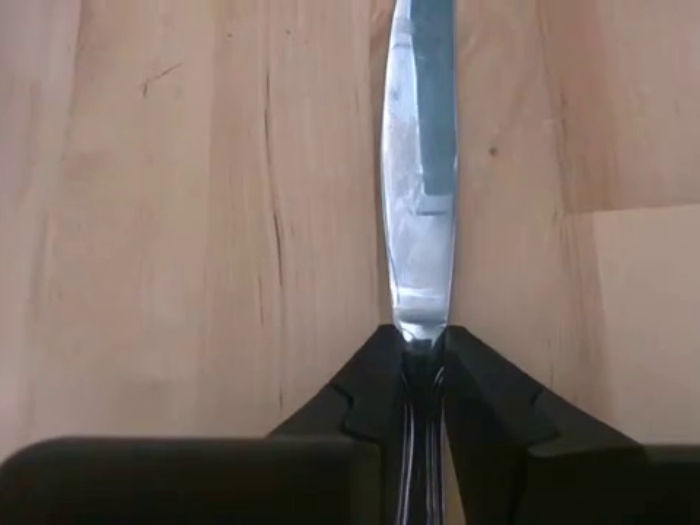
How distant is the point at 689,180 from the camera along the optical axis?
0.324 ft

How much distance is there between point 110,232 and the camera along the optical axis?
12.8 centimetres

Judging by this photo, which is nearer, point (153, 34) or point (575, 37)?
point (575, 37)

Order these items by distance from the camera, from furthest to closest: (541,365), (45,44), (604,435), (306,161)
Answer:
1. (45,44)
2. (306,161)
3. (541,365)
4. (604,435)

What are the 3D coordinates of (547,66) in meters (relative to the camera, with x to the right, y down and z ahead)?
(0.048, -0.047, 0.111)

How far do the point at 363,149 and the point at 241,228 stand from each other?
0.036 meters

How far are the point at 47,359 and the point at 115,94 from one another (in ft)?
0.240

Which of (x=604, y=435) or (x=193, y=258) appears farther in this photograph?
(x=193, y=258)

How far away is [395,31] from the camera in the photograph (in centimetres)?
11.2

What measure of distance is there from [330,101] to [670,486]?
0.109m

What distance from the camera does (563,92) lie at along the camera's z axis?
0.109 meters

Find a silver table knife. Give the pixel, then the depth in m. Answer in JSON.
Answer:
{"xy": [414, 204], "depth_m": 0.104}

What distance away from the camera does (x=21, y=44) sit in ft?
0.480

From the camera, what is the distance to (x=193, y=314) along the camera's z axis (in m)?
0.118

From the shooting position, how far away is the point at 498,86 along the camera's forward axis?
11.2cm

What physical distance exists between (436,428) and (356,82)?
8.5cm

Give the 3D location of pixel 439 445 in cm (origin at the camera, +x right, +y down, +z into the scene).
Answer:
(1.8, 3.7, 9.5)

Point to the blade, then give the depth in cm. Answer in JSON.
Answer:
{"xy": [417, 324], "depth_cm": 9.9}

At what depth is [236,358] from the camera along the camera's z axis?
11.4 centimetres
